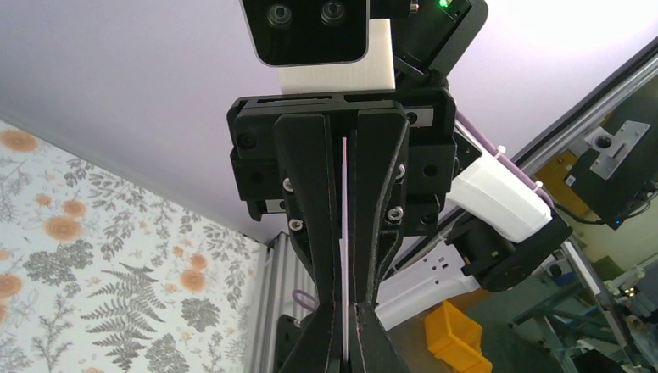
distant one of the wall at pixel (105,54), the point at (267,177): the wall at pixel (105,54)
